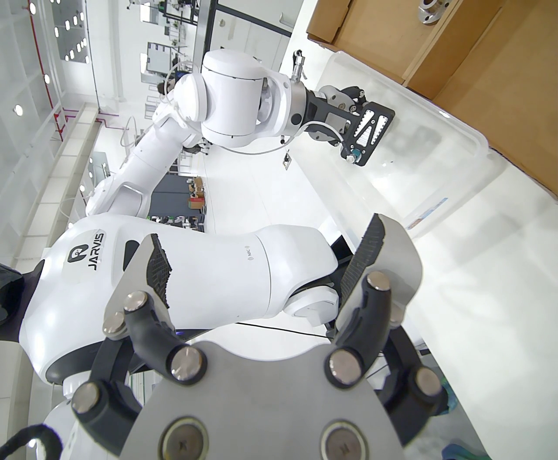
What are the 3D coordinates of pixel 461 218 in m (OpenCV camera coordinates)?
(0.263, -0.005, 0.263)

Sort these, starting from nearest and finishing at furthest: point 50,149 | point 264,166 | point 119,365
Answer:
point 119,365, point 264,166, point 50,149

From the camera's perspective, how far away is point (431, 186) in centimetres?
29.6

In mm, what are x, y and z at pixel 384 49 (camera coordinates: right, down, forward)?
(212, -312, 348)

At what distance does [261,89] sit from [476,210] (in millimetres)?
317

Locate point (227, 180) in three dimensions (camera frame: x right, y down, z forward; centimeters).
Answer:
(-68.2, -69.5, 350.1)

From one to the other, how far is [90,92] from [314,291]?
22.392 feet

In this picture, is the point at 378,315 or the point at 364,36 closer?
the point at 378,315

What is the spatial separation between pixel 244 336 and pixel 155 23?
18.508ft

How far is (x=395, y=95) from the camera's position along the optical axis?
340 mm

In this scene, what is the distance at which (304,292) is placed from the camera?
48.6 centimetres

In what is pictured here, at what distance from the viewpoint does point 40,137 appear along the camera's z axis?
3.85 meters

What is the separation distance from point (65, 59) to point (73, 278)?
6.61 metres

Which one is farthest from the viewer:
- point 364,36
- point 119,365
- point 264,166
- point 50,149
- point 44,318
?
point 50,149

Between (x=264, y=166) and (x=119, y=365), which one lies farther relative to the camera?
(x=264, y=166)

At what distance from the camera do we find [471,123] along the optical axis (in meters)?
0.24

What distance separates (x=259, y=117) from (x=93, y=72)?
6.36 metres

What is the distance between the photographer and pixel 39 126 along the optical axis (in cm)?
385.7

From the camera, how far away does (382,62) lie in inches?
13.96

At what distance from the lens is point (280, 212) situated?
2022 mm

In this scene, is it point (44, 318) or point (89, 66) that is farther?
point (89, 66)

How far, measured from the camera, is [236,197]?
315.0 cm

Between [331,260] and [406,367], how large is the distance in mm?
479
